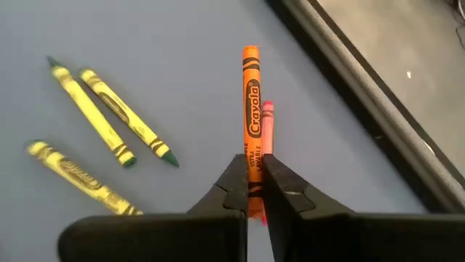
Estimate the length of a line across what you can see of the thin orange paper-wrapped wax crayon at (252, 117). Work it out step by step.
Actual size ≈ 8.3 cm
Endpoints: (251, 46), (254, 217)
Size in pixels = √((254 - 251)² + (217 - 46)²) = 171 px
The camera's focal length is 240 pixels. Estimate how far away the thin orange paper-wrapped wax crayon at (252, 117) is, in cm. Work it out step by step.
Depth = focal length × actual size / size in pixels = 240 × 8.3 / 171 = 11.6 cm
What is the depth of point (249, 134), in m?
0.107
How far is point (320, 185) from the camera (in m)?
0.186
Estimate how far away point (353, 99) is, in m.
0.211
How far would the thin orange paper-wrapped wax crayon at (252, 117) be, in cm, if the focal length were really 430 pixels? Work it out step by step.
Depth = focal length × actual size / size in pixels = 430 × 8.3 / 171 = 20.9 cm
